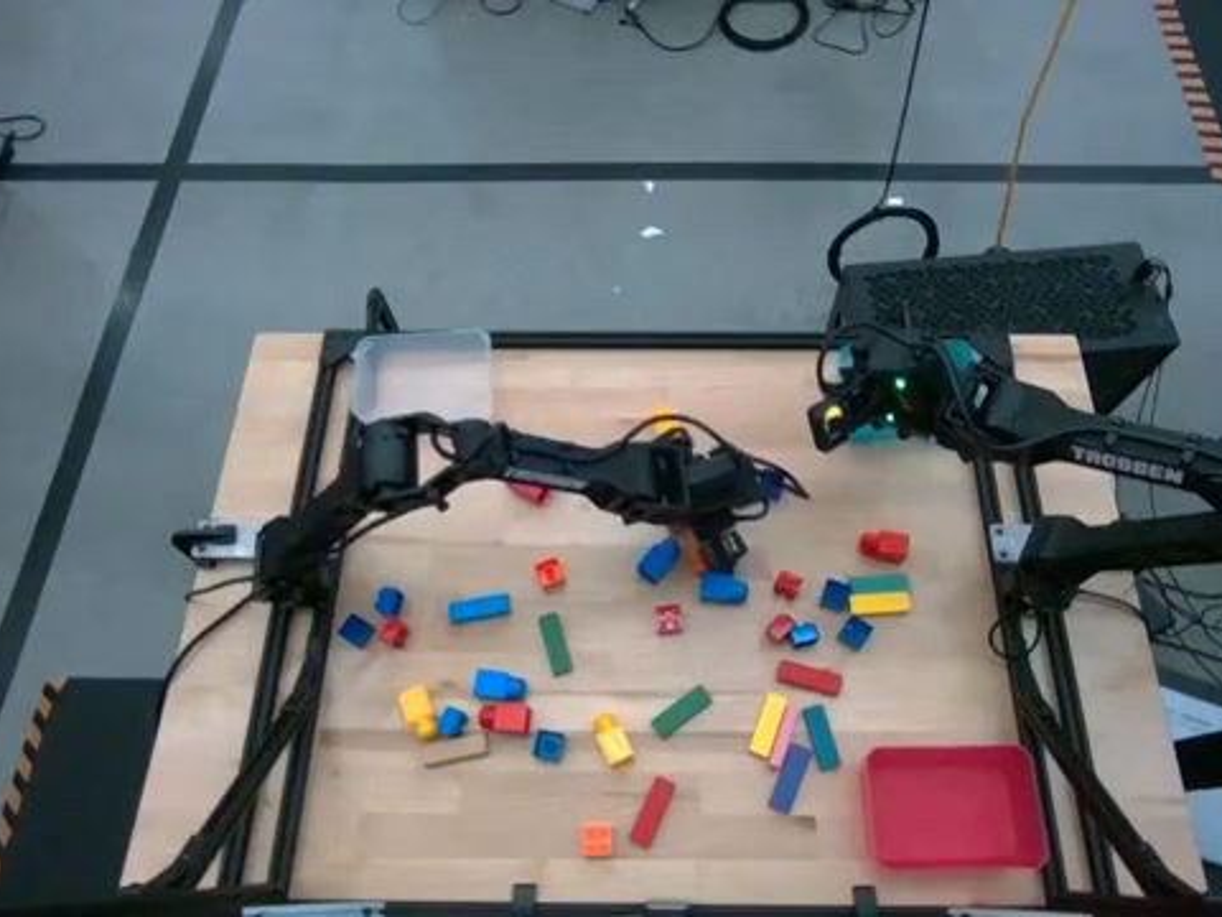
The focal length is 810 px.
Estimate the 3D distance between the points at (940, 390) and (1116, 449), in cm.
15.8
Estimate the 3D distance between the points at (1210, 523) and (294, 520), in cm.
92.4
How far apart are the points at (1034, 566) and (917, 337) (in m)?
0.32
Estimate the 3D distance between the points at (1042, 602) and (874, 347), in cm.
36.5
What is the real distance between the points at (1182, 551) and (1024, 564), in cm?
17.2
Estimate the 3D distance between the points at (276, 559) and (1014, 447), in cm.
77.6
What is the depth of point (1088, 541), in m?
0.87
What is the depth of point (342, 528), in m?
0.84
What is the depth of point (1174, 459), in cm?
68.7
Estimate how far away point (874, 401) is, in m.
0.89
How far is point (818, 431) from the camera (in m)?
0.88
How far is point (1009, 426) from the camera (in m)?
0.75
